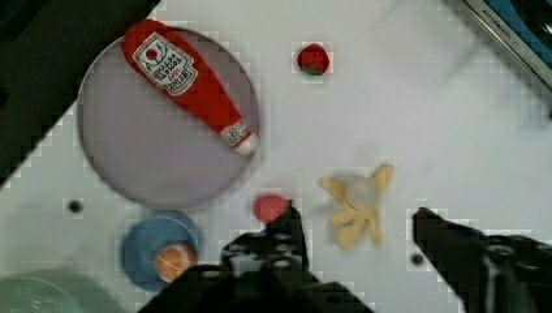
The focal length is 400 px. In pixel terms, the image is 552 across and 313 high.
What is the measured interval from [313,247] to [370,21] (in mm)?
339

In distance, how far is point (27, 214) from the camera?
0.571 metres

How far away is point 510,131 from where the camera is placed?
0.587 m

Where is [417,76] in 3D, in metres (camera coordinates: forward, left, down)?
(0.589, -0.198, -0.111)

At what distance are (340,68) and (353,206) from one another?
7.94 inches

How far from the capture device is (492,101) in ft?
1.926

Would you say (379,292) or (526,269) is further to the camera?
(379,292)

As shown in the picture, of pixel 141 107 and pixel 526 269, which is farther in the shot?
pixel 141 107

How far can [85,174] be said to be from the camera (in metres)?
0.578

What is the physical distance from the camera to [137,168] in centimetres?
57.5

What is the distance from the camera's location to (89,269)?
0.573 metres

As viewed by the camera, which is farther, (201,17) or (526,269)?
(201,17)

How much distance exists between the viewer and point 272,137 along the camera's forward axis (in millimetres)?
582

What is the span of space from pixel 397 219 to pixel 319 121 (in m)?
0.180

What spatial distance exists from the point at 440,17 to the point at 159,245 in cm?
52.1

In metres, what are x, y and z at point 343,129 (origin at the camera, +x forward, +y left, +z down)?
(0.585, -0.089, -0.033)

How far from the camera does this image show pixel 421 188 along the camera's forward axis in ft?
1.911

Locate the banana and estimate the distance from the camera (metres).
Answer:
(357, 206), 0.576 metres
